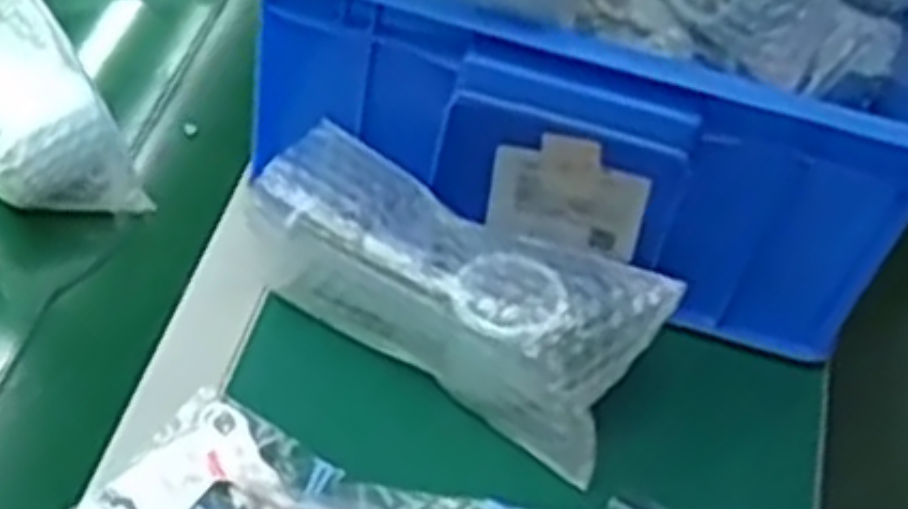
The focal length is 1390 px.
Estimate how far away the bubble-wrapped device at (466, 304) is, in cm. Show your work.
Edges: (249, 184), (627, 373)
Physical size ≈ 21.7 cm
Size in pixels = sqrt((627 - 249)^2 + (373 - 184)^2) = 423 px
Depth = focal length * physical size / size in pixels = 1390 * 21.7 / 423 = 71.3 cm
